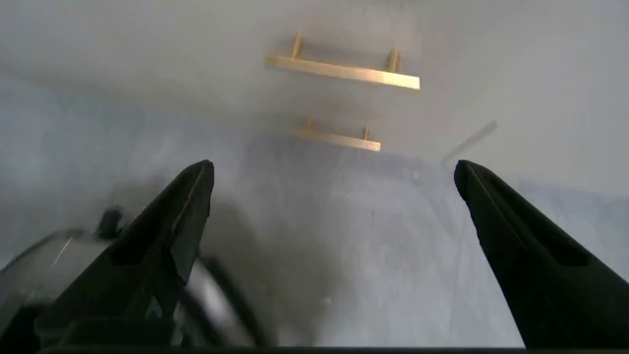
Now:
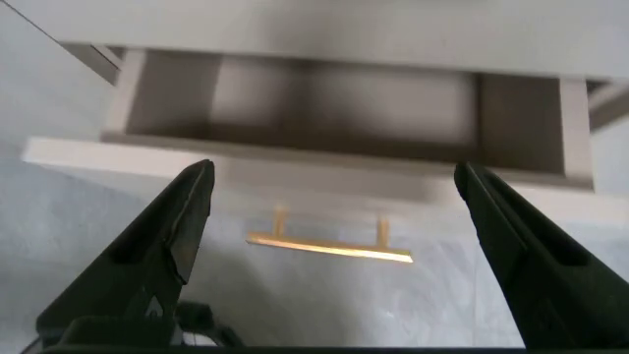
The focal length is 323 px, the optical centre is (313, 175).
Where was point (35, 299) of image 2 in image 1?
[27, 228]
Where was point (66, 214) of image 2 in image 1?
[61, 149]
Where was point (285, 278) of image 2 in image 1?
[275, 227]
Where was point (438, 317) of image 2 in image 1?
[421, 275]
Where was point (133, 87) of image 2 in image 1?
out of view
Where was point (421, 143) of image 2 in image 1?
hidden
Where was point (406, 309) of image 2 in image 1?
[391, 265]
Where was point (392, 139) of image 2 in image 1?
hidden
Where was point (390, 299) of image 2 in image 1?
[376, 254]
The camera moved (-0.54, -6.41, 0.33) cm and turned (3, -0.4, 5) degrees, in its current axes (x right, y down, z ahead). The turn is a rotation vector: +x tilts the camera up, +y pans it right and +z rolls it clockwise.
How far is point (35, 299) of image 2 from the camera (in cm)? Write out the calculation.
Match in image 1: (27, 228)
Lens distortion: small
With the camera's turn undone = (27, 228) rotated by (-3, 0.4, -5) degrees = (34, 270)
Parallax in y = 270 - 299 = -29 px
Pixels from centre = 270 - 175 = 95 px
Depth = (focal length * move down - pixels from centre * move ahead) / parallax = (323 * (-6.41) - 95 * 0.33) / (-29) = (-2070.43 - 31.35) / (-29) = -2101.78 / (-29) = 72.5 cm
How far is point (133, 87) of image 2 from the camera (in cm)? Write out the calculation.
Match in image 1: out of view, so can't triangulate
Estimated depth: about 26.3 cm
